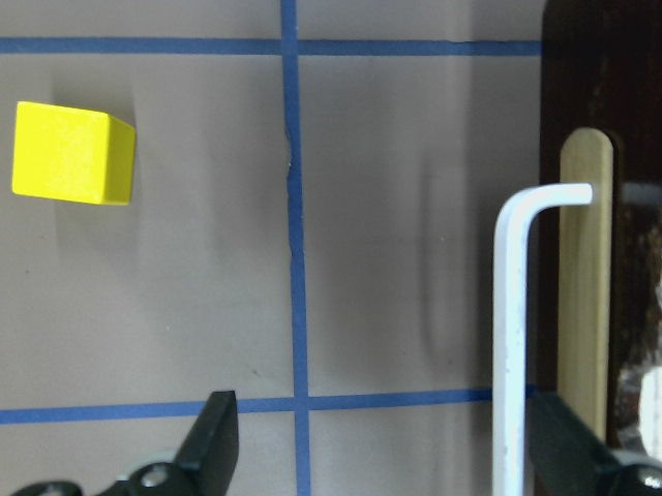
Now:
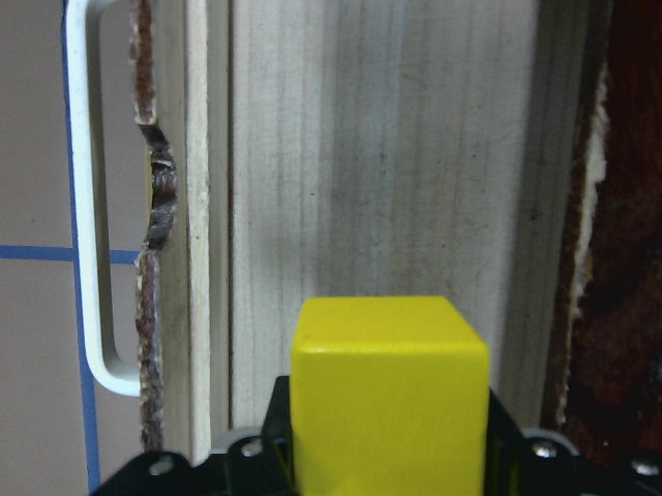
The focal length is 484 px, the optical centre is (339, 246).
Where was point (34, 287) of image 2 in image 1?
[248, 438]
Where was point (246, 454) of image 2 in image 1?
on the gripper
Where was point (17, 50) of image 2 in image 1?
[238, 203]
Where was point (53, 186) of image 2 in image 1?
[270, 333]
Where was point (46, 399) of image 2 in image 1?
out of view
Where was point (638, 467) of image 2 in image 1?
on the gripper
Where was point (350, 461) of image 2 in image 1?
out of view
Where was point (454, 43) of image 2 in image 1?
out of view
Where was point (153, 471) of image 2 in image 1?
on the gripper
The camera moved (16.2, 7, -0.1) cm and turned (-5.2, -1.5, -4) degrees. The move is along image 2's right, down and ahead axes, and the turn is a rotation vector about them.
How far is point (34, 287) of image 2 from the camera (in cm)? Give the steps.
In image 1: (248, 438)
Lens distortion: small
Without the rotation = (248, 438) rotated by (5.2, 1.5, 4) degrees = (252, 382)
Parallax in x = 252 - 34 = 218 px
Pixels from centre = 252 - 339 = -87 px
Depth = (focal length × move right - pixels from centre × move ahead) / parallax = (484 × 16.2 - (-87) × (-0.1)) / 218 = (7840.8 - 8.7) / 218 = 7832.1 / 218 = 35.9 cm
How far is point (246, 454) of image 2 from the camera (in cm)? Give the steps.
In image 1: it moves with the camera, so can't triangulate
Depth by eye ≈ 10.7 cm
